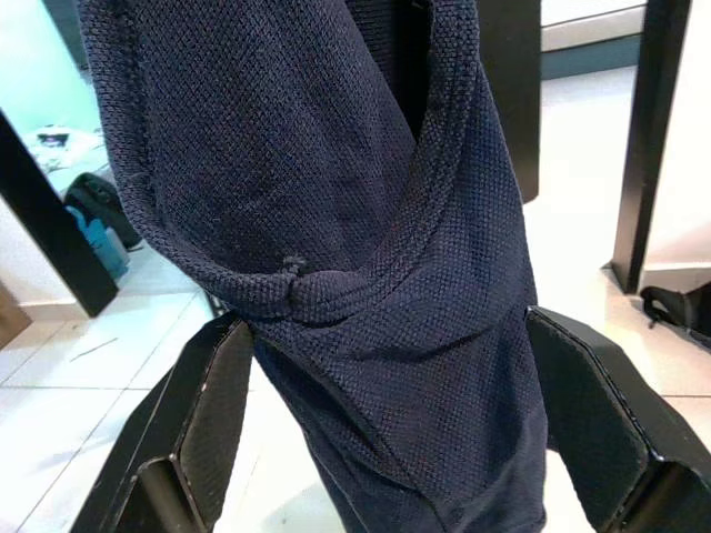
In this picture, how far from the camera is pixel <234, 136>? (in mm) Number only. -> 101
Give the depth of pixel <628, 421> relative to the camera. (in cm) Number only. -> 7.2
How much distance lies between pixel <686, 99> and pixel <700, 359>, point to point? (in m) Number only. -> 0.586
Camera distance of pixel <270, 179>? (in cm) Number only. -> 10.5
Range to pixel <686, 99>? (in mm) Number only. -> 985
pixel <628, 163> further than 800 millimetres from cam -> Yep.
